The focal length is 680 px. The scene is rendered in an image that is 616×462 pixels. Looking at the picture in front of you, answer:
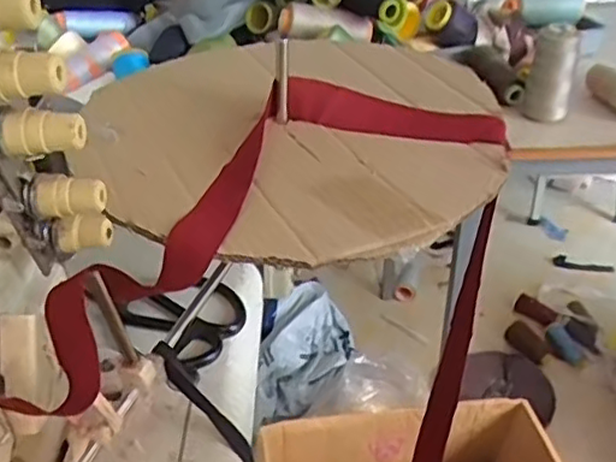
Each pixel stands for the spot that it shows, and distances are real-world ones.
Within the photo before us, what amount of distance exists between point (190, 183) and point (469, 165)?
0.199 m

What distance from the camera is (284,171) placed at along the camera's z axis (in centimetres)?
48.2

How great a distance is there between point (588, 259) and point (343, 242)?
1.507 m

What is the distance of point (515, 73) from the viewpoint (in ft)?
2.758

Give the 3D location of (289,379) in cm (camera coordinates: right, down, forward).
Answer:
(-3.6, 28.2, 128.2)

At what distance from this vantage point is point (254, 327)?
0.577 metres

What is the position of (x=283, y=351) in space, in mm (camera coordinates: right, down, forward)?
(-48, 233, 1302)

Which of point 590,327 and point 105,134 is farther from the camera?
point 590,327

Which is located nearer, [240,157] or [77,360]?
[77,360]

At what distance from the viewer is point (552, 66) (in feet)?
2.617

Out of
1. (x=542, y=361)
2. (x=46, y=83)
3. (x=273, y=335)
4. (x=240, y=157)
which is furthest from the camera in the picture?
(x=542, y=361)

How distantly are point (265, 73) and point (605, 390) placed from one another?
3.676 ft

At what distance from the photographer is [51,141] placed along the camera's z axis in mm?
316

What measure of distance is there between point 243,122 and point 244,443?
247 mm

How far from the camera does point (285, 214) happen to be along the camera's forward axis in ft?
1.448

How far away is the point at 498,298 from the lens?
1.607m

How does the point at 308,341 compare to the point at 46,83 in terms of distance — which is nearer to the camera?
the point at 46,83

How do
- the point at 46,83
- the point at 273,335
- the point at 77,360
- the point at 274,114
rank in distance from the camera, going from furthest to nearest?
the point at 273,335 > the point at 274,114 > the point at 77,360 > the point at 46,83

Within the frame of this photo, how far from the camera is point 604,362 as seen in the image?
1440mm

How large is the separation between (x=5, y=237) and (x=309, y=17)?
532mm

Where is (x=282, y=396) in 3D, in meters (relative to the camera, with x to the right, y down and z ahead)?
(-0.049, 0.310, 1.266)

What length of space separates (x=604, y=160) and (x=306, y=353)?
0.706 metres

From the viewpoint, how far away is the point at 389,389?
1292 millimetres
